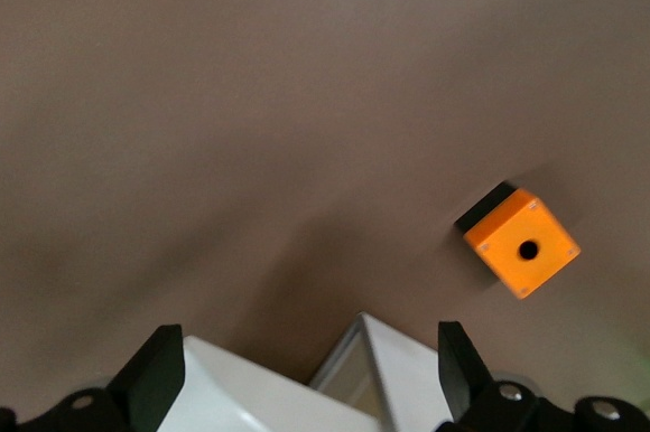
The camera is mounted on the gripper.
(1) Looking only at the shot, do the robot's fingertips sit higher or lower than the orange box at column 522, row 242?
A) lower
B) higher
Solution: A
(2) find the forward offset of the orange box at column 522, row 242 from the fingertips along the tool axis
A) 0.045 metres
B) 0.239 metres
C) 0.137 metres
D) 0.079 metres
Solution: B
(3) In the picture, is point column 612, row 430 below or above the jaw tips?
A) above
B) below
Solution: B
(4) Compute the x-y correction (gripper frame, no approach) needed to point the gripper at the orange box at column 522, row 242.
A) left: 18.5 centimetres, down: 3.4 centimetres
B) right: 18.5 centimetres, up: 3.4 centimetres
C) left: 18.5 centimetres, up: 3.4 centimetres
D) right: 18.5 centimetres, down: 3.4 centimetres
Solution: D
